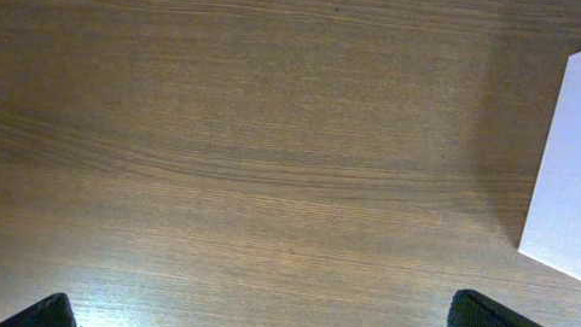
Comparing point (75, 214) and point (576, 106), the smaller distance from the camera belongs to point (576, 106).
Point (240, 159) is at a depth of 39.6 cm.
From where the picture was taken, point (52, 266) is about 40.9 cm away.
